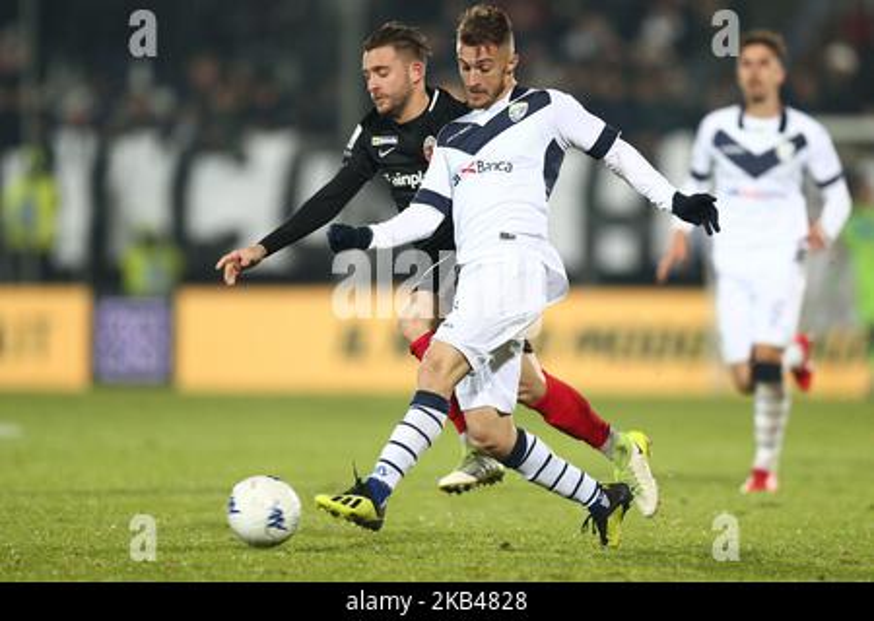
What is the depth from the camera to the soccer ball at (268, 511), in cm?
1385.9
